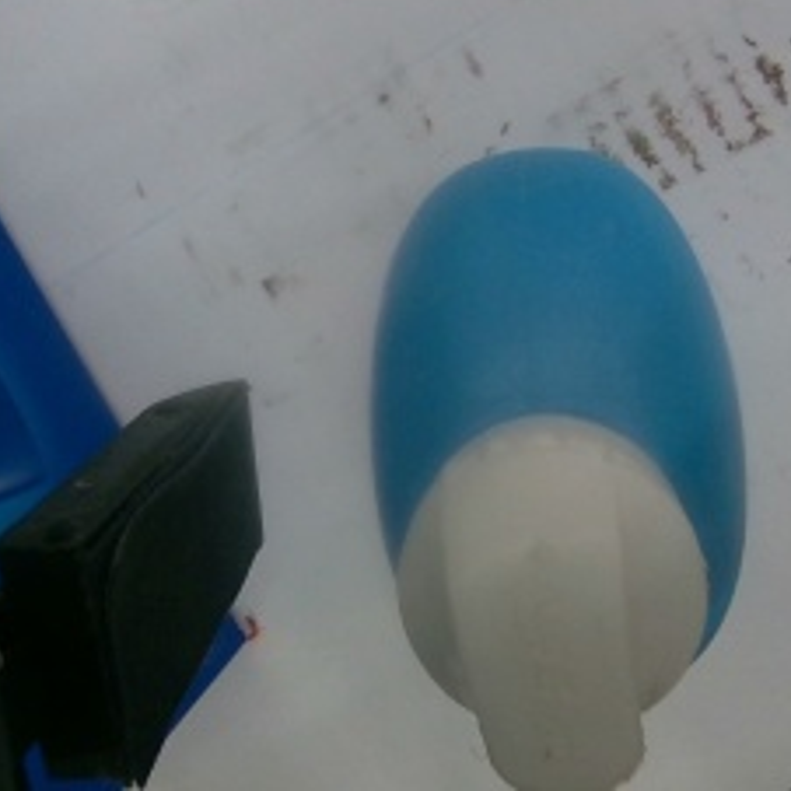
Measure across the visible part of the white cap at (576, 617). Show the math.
Actual size ≈ 3.1 cm
Edges: (462, 452), (639, 708)
Apparent size = √((639 − 462)² + (708 − 452)²) = 311 px
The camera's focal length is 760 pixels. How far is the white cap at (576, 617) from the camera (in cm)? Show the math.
Depth = focal length × actual size / apparent size = 760 × 3.1 / 311 = 7.6 cm
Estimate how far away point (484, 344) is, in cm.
9.1
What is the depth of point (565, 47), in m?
0.243
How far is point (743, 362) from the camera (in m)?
0.256
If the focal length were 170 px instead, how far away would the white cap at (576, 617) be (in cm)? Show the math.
Depth = focal length × actual size / apparent size = 170 × 3.1 / 311 = 1.7 cm
